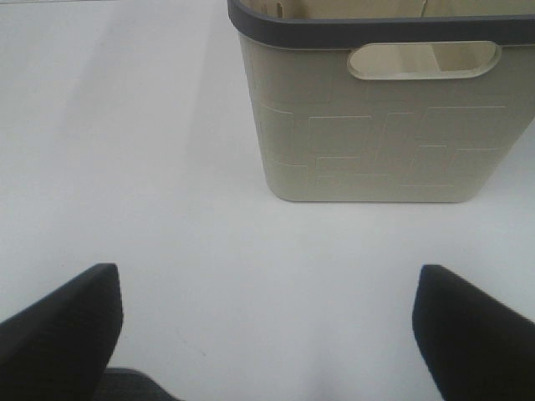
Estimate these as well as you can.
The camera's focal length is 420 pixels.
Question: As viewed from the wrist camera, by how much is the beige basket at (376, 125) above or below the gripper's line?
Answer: up 1.5 cm

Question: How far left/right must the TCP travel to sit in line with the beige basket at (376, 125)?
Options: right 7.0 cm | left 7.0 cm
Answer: right 7.0 cm

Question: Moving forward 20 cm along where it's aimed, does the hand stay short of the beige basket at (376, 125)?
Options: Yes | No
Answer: No

